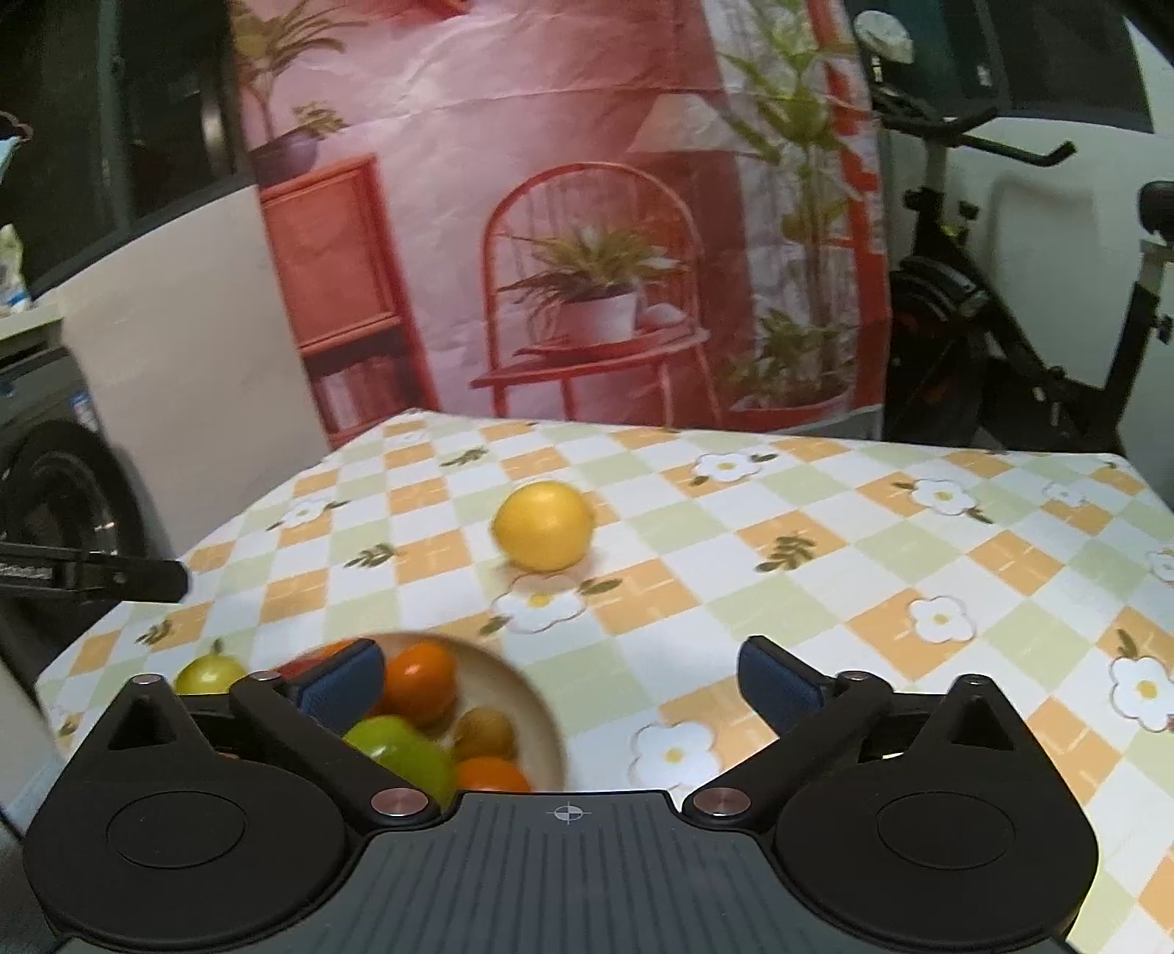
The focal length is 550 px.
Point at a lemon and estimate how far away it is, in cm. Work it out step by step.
Position in the image: (544, 536)
Opposite edges: (491, 528), (595, 528)
Span in pixels = 595 - 491 = 104 px
True span ≈ 6.4 cm
Depth = focal length * true span / span in pixels = 550 * 6.4 / 104 = 33.8 cm
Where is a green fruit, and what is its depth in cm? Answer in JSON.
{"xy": [400, 749], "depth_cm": 16.1}
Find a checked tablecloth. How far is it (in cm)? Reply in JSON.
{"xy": [808, 588], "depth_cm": 29.0}
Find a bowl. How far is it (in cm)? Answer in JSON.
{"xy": [540, 723], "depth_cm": 21.9}
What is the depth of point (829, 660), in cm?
24.0
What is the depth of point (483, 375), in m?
0.934
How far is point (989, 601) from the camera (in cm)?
23.8
